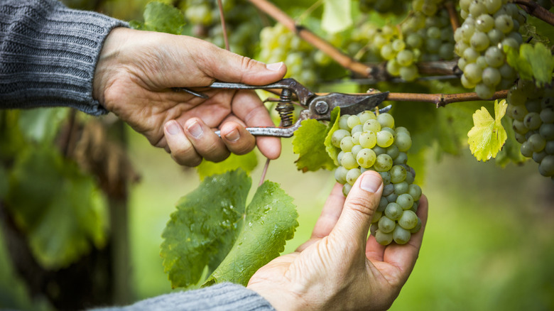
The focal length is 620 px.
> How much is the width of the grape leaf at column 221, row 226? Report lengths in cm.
11.9 cm
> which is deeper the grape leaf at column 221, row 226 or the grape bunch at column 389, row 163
the grape leaf
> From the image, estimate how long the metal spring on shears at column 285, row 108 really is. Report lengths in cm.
3.3 cm
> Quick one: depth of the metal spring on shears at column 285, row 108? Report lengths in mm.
543 mm
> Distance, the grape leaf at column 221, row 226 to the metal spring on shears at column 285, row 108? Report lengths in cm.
11.8 cm
